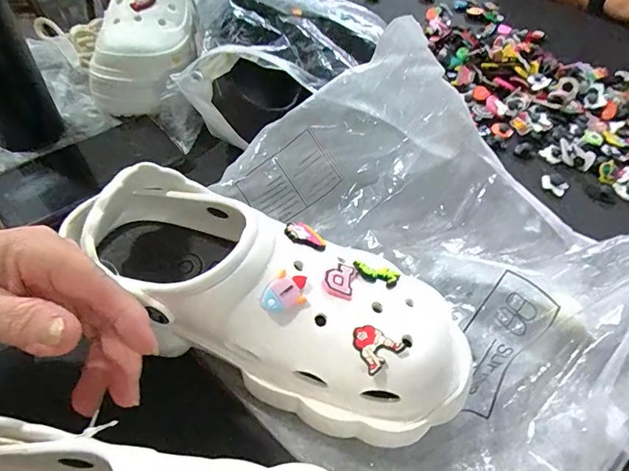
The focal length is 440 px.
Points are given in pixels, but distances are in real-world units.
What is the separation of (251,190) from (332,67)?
0.139 m

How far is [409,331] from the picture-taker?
0.805ft

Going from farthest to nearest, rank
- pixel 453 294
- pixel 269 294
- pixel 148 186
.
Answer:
pixel 453 294
pixel 148 186
pixel 269 294

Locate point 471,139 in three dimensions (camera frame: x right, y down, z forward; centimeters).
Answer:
(14.1, -8.6, 39.3)

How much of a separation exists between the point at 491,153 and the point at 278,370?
0.928 feet

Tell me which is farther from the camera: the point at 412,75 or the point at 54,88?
the point at 54,88

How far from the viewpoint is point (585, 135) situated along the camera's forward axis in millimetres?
485

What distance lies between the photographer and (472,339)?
31.8 cm

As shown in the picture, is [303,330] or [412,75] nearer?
[303,330]

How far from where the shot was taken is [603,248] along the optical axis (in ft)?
1.136

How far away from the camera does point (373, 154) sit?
14.65 inches

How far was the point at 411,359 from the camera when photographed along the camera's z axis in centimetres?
23.5

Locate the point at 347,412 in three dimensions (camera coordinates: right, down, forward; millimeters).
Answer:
(18, 99, 246)

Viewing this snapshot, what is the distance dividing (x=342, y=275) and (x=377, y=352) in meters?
0.049

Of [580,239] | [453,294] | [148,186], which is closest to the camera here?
[148,186]

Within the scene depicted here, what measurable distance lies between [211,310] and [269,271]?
0.038 metres

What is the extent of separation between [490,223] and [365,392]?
0.226 meters

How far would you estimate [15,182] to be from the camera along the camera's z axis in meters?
0.392

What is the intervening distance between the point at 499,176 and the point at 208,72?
0.277 m

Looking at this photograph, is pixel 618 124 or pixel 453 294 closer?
pixel 453 294

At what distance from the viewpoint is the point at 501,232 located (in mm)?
391

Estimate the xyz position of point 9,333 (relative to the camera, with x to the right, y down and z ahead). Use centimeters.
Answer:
(-13.5, 4.3, 19.4)

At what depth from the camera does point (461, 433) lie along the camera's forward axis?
27.8 centimetres
